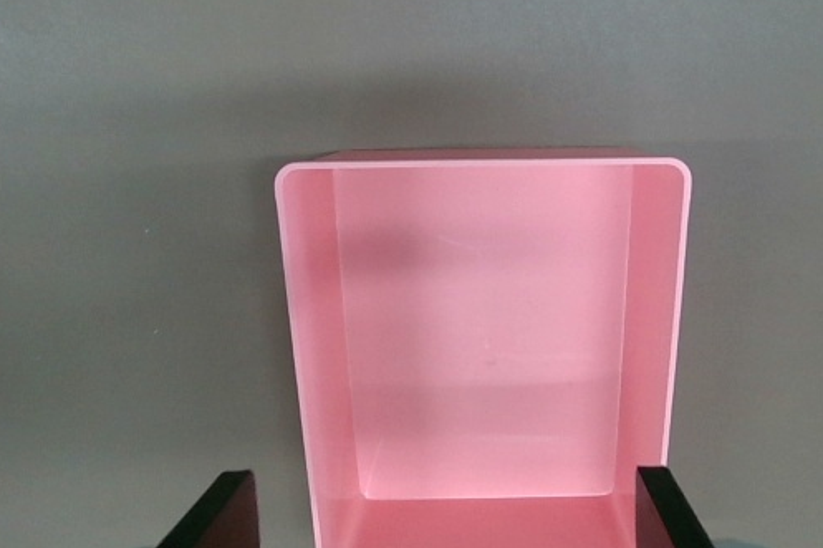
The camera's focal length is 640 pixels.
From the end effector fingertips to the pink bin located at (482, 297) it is 0.332 metres.
